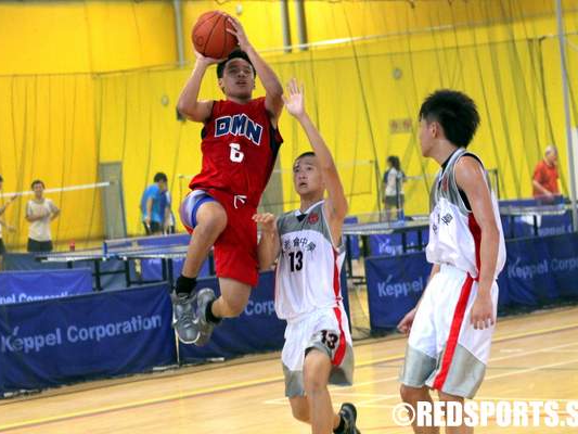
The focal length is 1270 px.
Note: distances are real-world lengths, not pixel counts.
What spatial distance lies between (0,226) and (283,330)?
793 centimetres

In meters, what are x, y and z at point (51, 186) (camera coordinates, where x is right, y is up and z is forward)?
(-4.85, 0.63, 25.99)

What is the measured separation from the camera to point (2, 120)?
73.0 ft

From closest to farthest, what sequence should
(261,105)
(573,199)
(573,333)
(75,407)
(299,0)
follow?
(261,105), (75,407), (573,333), (573,199), (299,0)

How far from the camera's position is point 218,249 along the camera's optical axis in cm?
810

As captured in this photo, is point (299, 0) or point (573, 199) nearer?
point (573, 199)

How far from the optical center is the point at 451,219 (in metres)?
6.67

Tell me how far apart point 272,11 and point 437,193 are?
27.5 m

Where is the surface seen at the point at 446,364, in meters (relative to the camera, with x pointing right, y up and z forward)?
(0.81, -0.76, 6.58)

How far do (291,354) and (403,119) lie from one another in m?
13.6

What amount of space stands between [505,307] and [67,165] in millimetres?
11475

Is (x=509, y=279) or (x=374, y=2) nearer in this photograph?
(x=509, y=279)

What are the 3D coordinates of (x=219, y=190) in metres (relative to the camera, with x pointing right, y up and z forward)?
(-0.44, 0.17, 8.08)

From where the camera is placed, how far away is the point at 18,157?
25.8 metres

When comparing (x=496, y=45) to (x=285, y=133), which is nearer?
(x=496, y=45)

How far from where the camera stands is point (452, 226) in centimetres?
666

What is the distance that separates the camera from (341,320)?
7675 millimetres

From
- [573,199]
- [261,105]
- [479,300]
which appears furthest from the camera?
[573,199]

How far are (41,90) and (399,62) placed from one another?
9.29 m

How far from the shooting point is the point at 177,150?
24265mm

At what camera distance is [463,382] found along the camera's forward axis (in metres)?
6.57

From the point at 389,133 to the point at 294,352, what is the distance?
14109mm

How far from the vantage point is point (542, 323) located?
16.4 m
